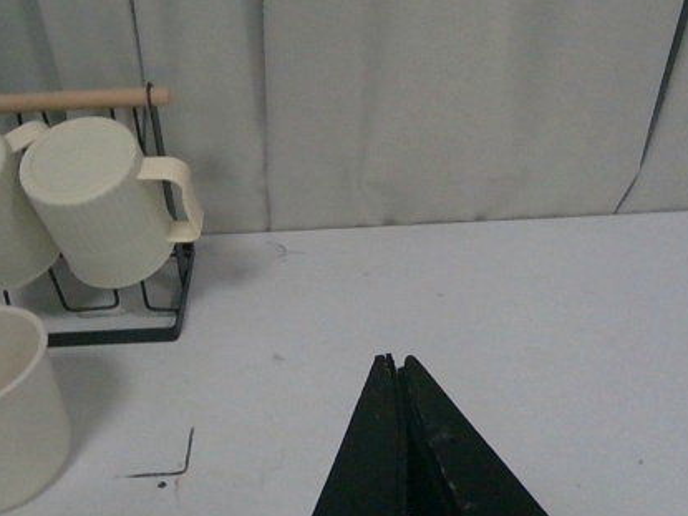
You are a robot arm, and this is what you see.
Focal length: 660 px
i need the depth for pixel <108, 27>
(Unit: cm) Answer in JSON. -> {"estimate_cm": 47.2}
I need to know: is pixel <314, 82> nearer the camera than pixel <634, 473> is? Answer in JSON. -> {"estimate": false}
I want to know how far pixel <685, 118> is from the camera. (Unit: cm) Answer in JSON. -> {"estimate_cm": 57.3}
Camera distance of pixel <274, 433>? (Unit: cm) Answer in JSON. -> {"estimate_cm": 43.0}
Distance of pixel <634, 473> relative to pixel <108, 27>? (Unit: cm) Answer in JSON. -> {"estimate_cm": 46.3}
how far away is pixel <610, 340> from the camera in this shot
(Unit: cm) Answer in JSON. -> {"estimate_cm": 50.5}
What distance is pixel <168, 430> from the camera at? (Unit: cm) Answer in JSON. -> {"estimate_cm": 43.0}
